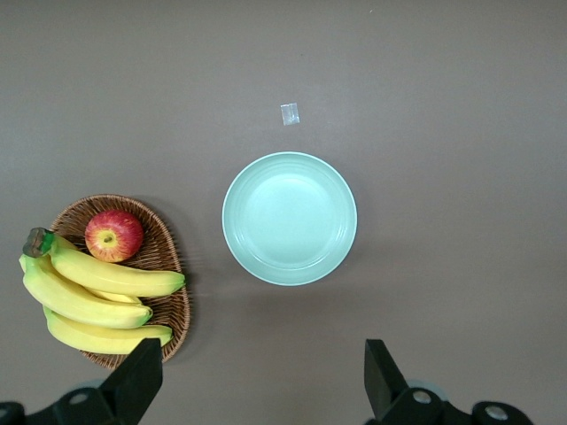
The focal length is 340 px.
Along the gripper's pointing direction, how far is the fingertip plane from the small pale scrap at <290, 113>? -> about 35.9cm
Find the gripper displacement, left-right and up-down in the camera view, that aligns it with the small pale scrap at <290, 113>. -> right: 1.5cm, then up: 18.3cm
